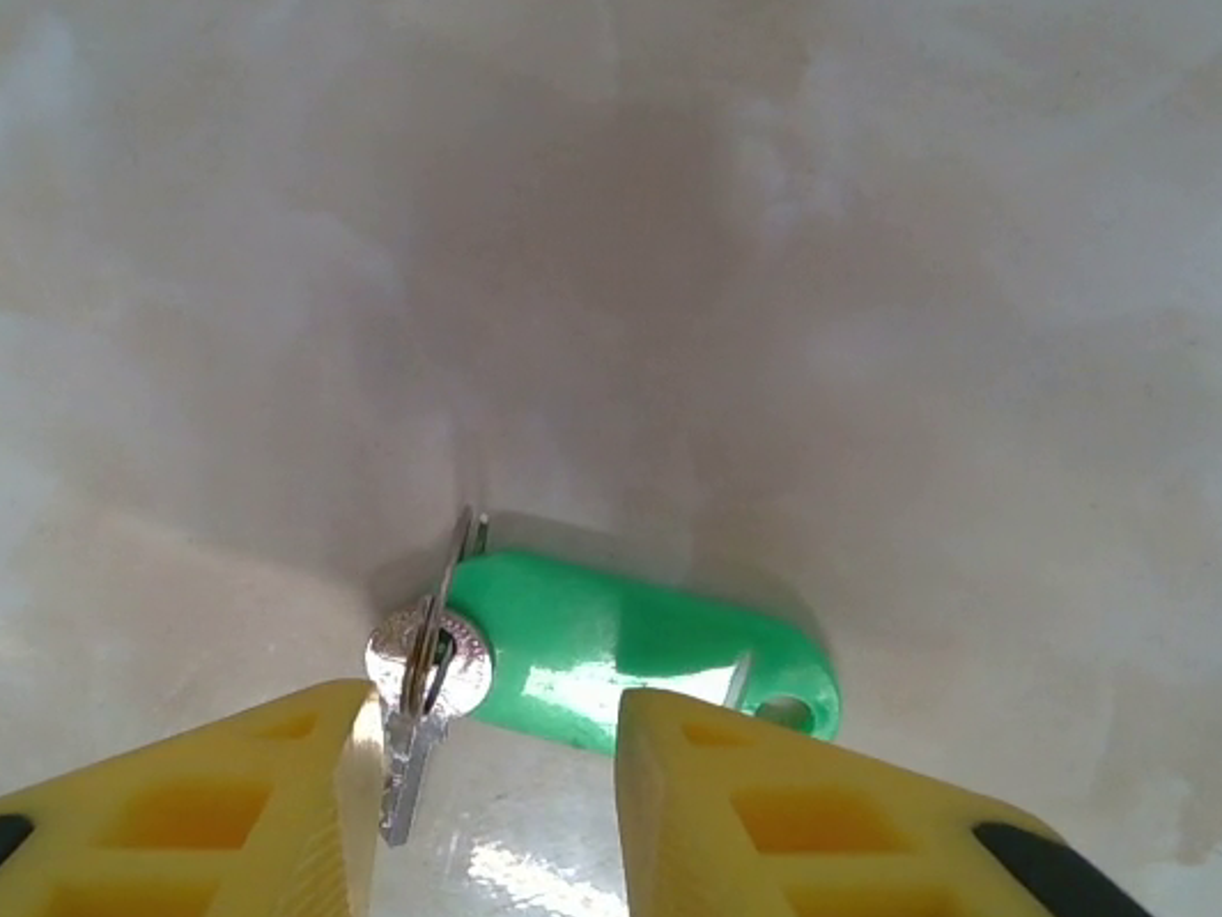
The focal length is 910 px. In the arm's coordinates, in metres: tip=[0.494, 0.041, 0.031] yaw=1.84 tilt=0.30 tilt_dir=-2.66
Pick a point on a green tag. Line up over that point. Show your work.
Green tag: pixel (577, 633)
Spot straight below the gripper: (505, 679)
Offset right in the picture ≈ 0.008 m
Offset up in the picture ≈ 0.006 m
Picture right, in the arm's axes = (cos(yaw), sin(yaw)) = (cos(1.84), sin(1.84)) = (-0.266, 0.964)
Picture up, in the arm's axes = (-sin(yaw), cos(yaw)) = (-0.964, -0.266)
Move = offset right · picture right + offset up · picture up = 0.008 · (-0.266, 0.964) + 0.006 · (-0.964, -0.266) = (-0.008, 0.006) m
Goal = tip + move = (0.494, 0.041) + (-0.008, 0.006) = (0.486, 0.047) m
Length of the move = √((-0.008)² + 0.006²) = 0.010 m
Already lined up (within 0.02 m)? 0.010 < 0.02, so yes
